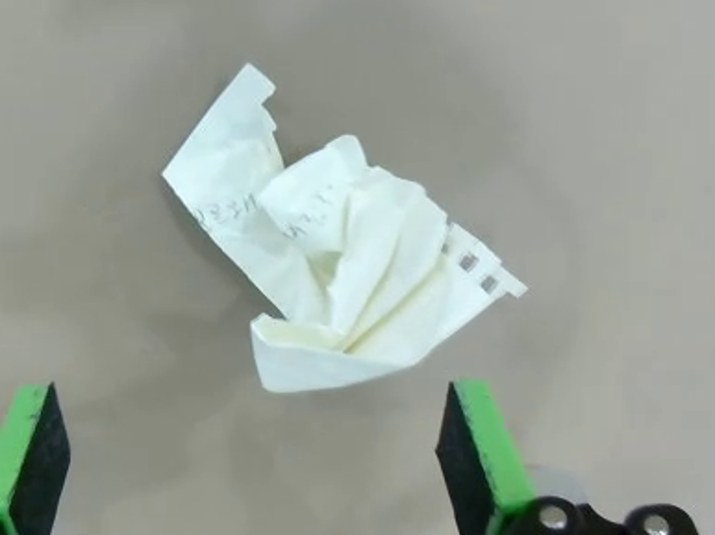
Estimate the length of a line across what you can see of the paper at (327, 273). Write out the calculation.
Real span ≈ 9.1 cm
Opposite edges: (185, 143), (420, 358)
Apparent span = sqrt((420 - 185)^2 + (358 - 143)^2) = 319 px
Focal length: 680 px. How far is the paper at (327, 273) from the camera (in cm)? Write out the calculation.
Distance from the camera = focal length * real span / apparent span = 680 * 9.1 / 319 = 19.4 cm
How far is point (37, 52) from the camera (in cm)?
18.3
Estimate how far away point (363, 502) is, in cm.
22.9
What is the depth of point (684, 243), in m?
0.205
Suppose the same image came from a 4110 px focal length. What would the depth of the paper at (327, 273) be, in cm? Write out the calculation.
Distance from the camera = focal length * real span / apparent span = 4110 * 9.1 / 319 = 117.2 cm
